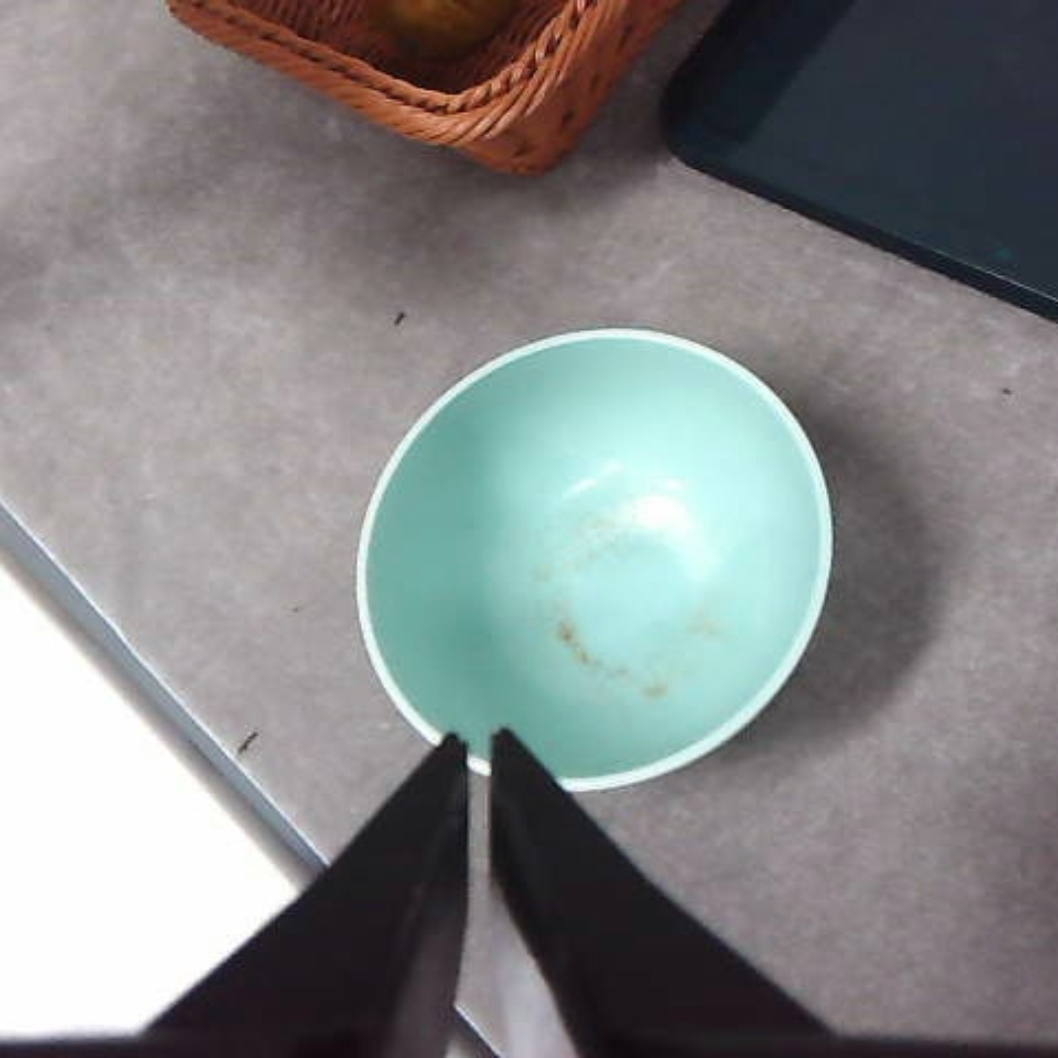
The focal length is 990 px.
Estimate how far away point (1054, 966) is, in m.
0.227
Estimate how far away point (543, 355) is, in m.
0.276
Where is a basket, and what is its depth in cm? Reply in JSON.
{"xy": [512, 104], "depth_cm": 29.7}
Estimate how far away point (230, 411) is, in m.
0.374
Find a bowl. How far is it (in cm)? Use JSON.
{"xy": [596, 545], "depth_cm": 30.2}
